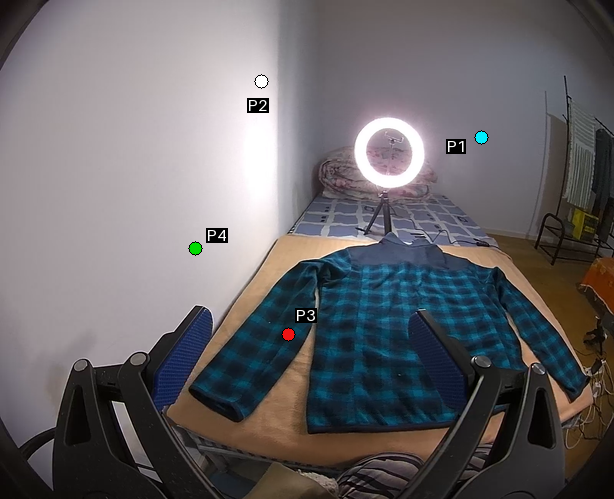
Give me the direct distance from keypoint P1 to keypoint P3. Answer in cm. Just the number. 216.9
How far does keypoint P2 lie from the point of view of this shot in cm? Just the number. 60.7
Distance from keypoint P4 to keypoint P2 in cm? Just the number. 55.3
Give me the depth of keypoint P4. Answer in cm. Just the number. 43.5
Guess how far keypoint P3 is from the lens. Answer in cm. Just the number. 48.3
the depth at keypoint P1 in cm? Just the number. 149.9
